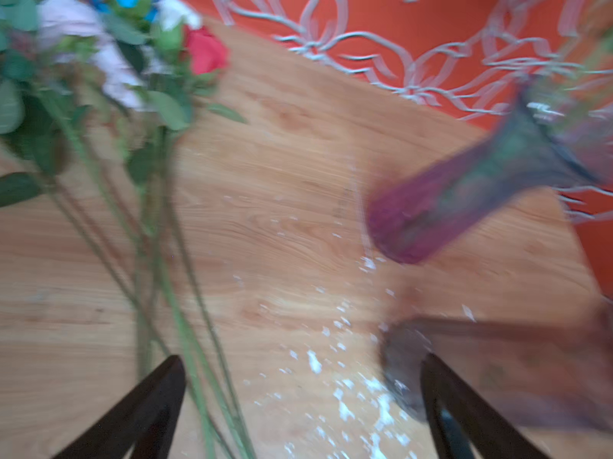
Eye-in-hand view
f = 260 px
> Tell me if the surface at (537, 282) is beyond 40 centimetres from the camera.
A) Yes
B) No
A)
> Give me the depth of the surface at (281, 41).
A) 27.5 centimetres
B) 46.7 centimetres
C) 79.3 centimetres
B)
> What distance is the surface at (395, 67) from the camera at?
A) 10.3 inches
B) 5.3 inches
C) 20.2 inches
C)
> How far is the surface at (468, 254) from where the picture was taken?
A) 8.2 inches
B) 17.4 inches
B)
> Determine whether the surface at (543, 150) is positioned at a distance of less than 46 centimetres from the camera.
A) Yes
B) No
A)
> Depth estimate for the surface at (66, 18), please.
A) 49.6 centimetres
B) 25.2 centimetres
B)
